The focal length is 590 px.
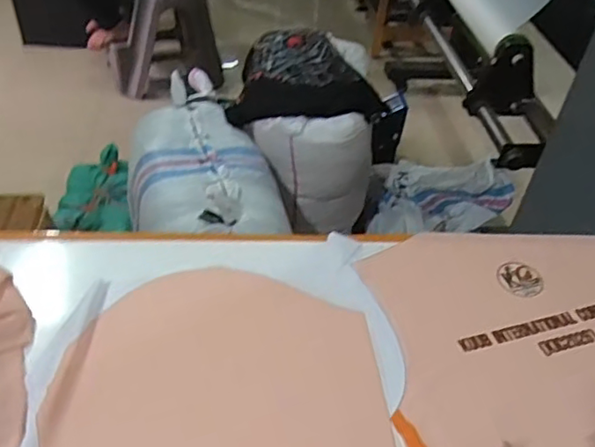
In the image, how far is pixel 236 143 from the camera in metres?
1.40

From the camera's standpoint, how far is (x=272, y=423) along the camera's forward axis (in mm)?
695

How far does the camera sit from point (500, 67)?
1838mm

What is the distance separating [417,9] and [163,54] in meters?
1.18

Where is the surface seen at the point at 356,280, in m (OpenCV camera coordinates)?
(0.085, 0.081, 0.845)

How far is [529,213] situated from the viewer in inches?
54.02

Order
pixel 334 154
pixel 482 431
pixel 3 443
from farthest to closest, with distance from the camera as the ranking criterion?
pixel 334 154 > pixel 482 431 > pixel 3 443

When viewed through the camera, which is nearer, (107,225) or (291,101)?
(291,101)

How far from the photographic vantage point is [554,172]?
1.26m

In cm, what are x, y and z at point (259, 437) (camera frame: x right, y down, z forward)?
(-4.4, 24.7, 68.5)

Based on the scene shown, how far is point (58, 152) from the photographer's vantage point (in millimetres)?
2321

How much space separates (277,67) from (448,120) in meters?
1.19

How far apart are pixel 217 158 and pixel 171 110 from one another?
0.22m

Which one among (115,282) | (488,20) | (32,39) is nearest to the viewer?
(115,282)

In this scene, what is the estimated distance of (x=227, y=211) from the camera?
45.31 inches

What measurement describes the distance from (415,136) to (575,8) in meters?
1.10

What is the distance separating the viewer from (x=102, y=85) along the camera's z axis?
2.59 meters

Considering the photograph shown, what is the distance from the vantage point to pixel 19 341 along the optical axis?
0.71 metres

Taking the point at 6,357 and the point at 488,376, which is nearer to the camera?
the point at 6,357

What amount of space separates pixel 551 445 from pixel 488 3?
1821mm

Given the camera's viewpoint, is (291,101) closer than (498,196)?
Yes

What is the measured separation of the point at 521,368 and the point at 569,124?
0.64m

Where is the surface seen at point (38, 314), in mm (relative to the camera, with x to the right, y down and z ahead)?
(-340, 119, 778)
